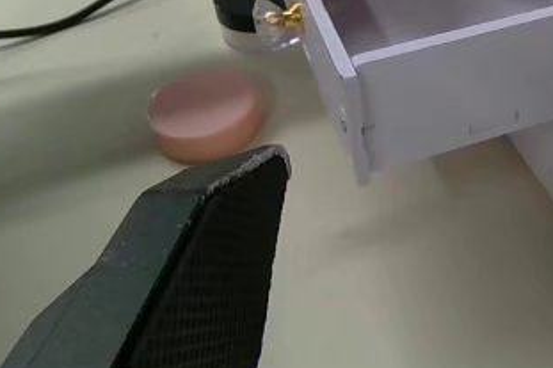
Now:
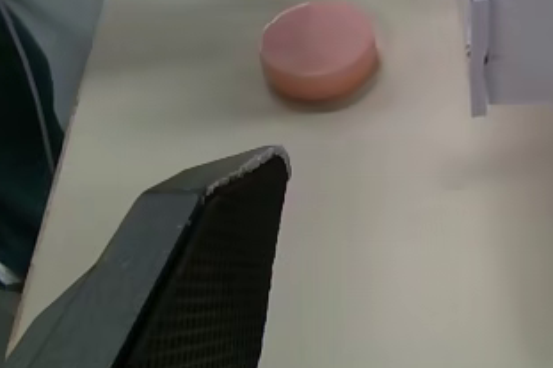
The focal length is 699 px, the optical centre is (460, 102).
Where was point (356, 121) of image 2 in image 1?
hidden
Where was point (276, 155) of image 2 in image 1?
on the gripper
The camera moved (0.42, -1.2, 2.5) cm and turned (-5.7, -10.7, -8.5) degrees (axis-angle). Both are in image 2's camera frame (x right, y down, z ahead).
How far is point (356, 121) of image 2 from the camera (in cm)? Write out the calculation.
In image 1: hidden, so can't triangulate
Depth ≈ 30.6 cm
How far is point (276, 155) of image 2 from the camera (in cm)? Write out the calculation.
In image 1: it moves with the camera, so can't triangulate
Depth ≈ 9.4 cm
